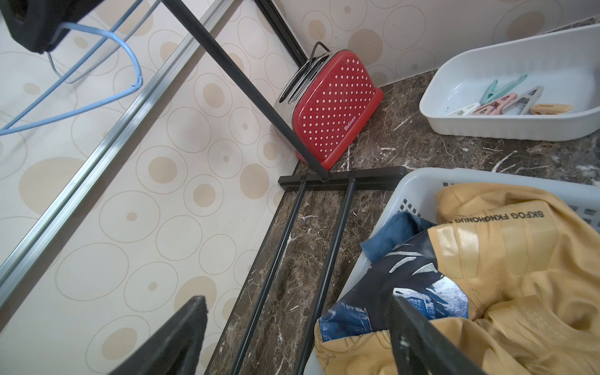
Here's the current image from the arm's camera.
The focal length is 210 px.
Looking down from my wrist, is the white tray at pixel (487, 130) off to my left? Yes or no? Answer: No.
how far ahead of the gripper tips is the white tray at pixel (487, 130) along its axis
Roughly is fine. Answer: About 30 centimetres.
